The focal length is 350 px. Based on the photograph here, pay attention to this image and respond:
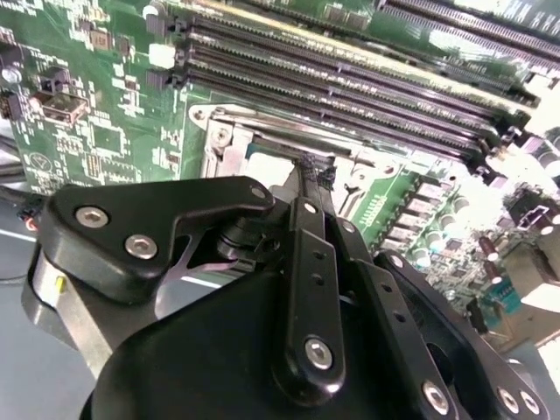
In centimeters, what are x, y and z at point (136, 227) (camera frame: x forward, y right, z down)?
(7.7, -3.1, 0.4)

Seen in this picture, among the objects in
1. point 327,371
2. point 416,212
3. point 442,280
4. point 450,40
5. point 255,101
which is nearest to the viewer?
point 327,371

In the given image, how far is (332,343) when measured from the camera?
66mm

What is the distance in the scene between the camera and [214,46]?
13.8cm

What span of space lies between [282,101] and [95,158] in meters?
0.108

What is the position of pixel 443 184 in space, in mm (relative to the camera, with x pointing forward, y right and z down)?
(171, 81, -12)

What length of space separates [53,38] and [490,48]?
6.81 inches

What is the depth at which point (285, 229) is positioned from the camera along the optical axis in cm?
11.0

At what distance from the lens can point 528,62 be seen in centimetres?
12.4

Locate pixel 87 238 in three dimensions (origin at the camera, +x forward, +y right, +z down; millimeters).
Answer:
(68, -38, 6)

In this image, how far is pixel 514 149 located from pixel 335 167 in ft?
0.242

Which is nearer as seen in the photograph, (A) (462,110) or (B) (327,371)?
(B) (327,371)

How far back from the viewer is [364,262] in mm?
100

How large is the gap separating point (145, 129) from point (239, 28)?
70mm

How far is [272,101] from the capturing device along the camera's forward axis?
0.150 m

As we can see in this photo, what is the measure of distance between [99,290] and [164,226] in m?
0.019

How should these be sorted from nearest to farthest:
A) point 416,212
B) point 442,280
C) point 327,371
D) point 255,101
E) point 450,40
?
point 327,371
point 450,40
point 255,101
point 416,212
point 442,280

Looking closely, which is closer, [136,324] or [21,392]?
[136,324]

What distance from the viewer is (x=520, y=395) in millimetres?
80

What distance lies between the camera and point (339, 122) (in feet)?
0.504

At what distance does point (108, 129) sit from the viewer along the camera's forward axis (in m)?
0.173

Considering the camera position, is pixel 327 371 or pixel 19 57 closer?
pixel 327 371

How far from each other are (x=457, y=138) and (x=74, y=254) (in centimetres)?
15.0
